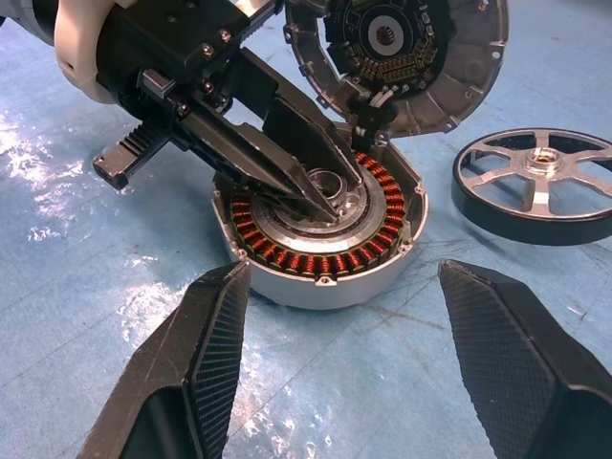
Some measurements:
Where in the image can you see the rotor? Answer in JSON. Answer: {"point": [540, 183]}
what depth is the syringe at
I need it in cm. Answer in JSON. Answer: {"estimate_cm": null}
